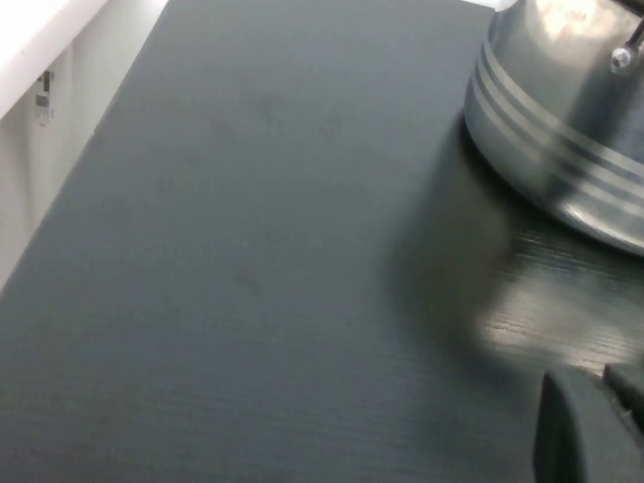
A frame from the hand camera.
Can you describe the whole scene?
A dark, faintly grained tabletop fills most of the view, with white surfaces beyond its left edge. A shiny metal vessel with bands around its side is partly in view at the upper right, and its reflection shows on the table. Dark gripper fingers poke in at the lower right.
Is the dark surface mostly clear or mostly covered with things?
Mostly clear
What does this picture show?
A shiny metal pot-like container sits on a dark surface, with part of a dark gripper in the lower right corner.
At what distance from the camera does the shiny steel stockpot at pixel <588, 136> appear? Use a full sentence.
The shiny steel stockpot at pixel <588, 136> has a depth from the camera of 356 mm.
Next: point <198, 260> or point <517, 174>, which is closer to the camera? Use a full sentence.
Weighing point <198, 260> against point <517, 174> for camera distance, the nearer is point <198, 260>.
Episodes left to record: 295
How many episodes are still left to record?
295 episodes
